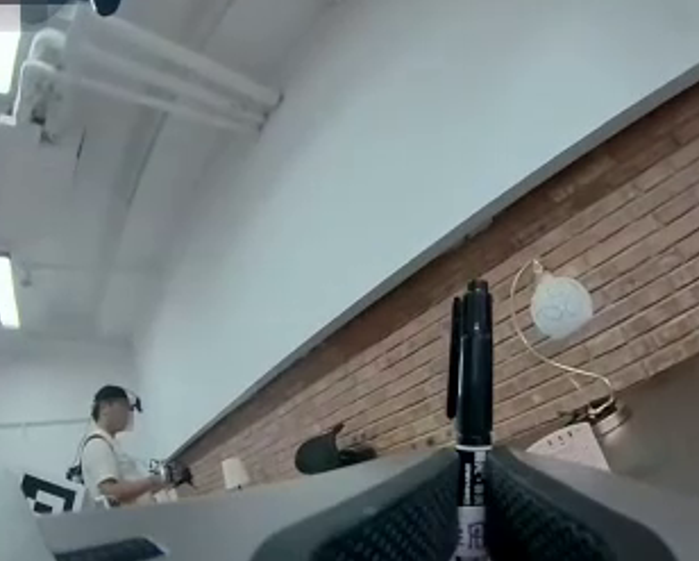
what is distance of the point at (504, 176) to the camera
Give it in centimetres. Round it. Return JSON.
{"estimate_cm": 92}
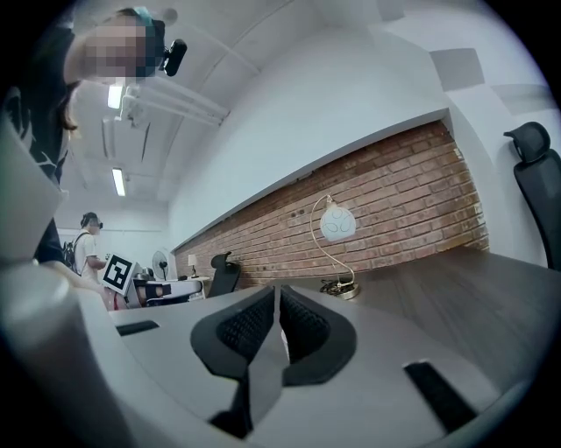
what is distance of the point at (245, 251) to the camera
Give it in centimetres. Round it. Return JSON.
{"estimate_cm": 127}
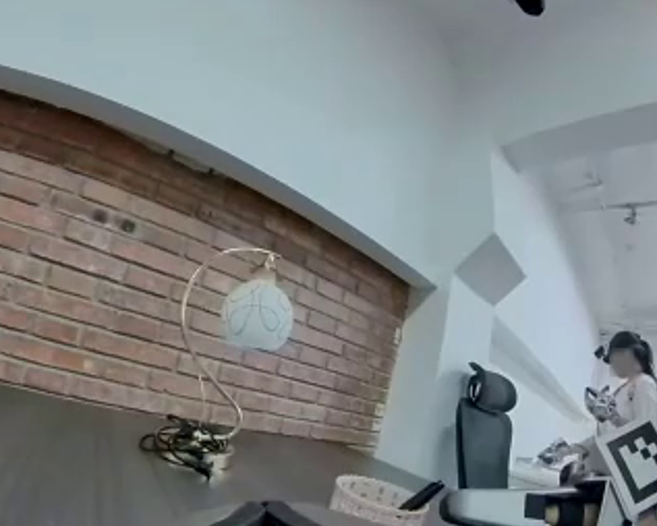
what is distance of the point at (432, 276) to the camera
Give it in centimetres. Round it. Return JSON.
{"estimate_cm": 126}
